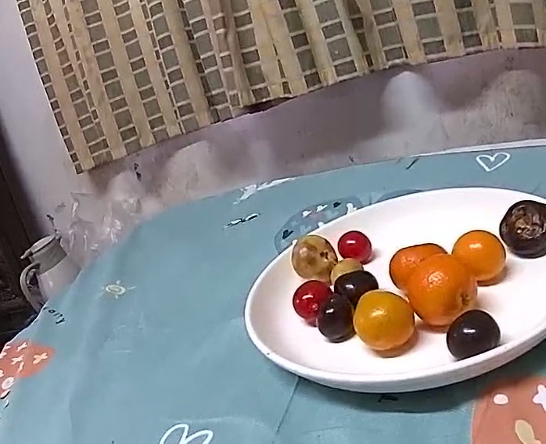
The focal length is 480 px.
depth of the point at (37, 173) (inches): 62.8
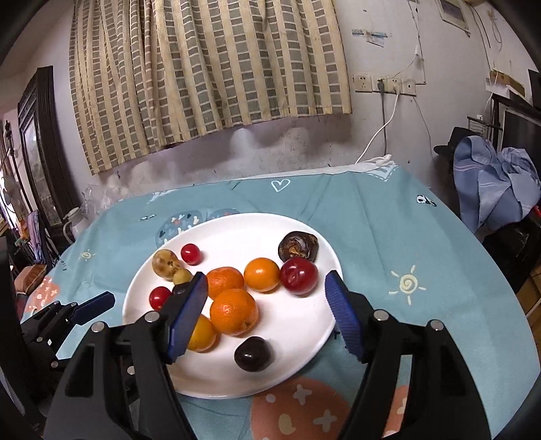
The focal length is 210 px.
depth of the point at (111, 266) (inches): 12.0
